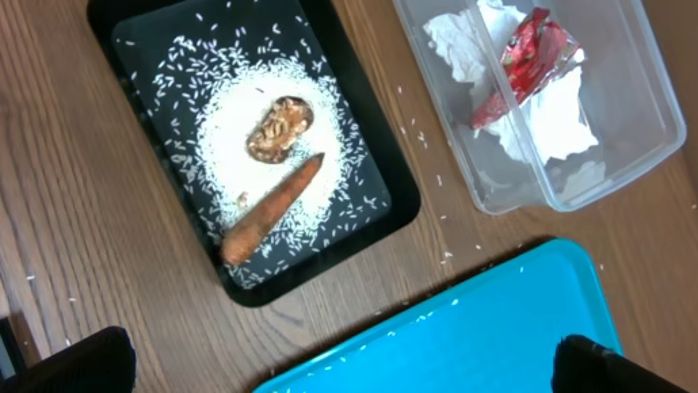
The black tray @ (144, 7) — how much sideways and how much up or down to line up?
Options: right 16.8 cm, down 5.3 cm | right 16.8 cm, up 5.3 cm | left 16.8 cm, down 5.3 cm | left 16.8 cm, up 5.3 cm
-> left 16.8 cm, up 5.3 cm
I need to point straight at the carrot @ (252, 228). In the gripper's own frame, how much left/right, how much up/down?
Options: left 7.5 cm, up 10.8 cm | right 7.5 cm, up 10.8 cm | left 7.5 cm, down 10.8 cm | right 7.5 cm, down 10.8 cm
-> left 7.5 cm, down 10.8 cm
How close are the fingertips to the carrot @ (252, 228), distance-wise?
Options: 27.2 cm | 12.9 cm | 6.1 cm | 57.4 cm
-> 27.2 cm
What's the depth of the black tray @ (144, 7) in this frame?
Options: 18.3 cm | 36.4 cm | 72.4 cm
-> 36.4 cm
